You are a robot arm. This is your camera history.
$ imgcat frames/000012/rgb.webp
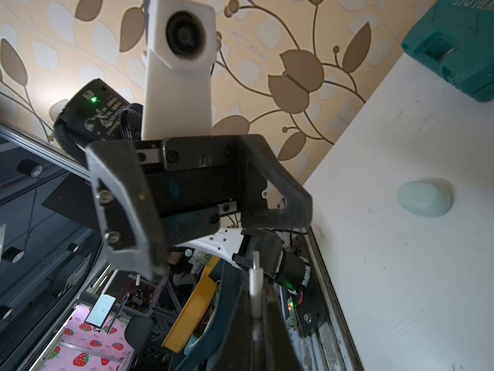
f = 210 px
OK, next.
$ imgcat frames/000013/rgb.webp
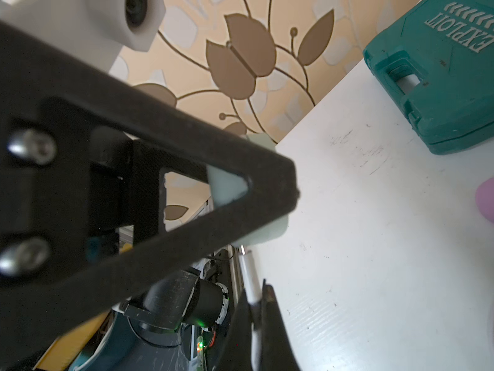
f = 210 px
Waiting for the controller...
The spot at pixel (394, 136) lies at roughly 0.285 meters from the camera.
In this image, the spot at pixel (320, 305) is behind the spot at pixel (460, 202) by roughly 0.052 meters.
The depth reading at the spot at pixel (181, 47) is 0.415 meters.
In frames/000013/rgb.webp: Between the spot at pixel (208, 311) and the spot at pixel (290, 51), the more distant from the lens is the spot at pixel (290, 51).
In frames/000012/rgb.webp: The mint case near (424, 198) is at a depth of 0.268 meters.
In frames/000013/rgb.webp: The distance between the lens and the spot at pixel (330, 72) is 0.481 meters.
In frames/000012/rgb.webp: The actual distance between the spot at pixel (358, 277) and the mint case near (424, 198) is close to 0.140 meters.
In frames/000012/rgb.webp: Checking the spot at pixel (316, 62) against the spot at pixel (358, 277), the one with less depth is the spot at pixel (358, 277).
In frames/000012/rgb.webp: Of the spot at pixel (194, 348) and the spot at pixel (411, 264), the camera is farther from the spot at pixel (194, 348).
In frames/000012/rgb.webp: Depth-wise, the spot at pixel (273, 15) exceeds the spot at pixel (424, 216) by 0.230 meters.
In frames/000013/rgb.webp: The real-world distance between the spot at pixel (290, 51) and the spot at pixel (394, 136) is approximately 0.286 meters.
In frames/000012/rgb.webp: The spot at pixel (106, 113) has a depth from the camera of 0.194 meters.
